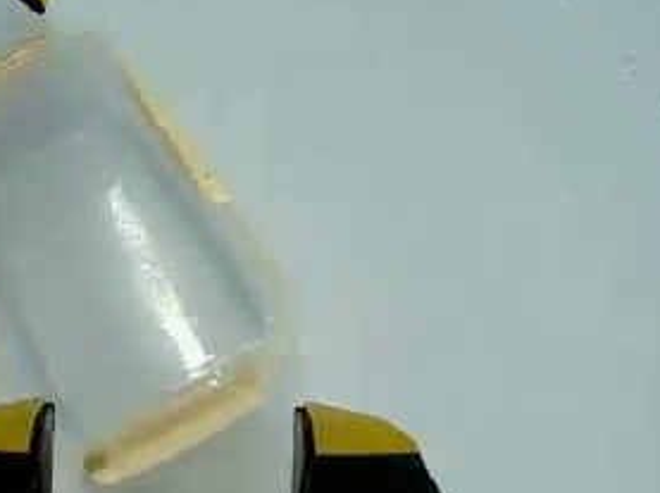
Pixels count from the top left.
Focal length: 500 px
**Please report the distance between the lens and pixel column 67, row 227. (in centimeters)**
I'd say 23 centimeters.

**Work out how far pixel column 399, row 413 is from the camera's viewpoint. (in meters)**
0.23 meters or so.

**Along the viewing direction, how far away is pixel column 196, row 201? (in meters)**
The depth is 0.25 meters.

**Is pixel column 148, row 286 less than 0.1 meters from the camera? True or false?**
false

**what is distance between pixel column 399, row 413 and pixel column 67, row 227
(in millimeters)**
Approximately 190 millimeters.

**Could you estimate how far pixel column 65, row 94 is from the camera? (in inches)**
It's roughly 10 inches from the lens.

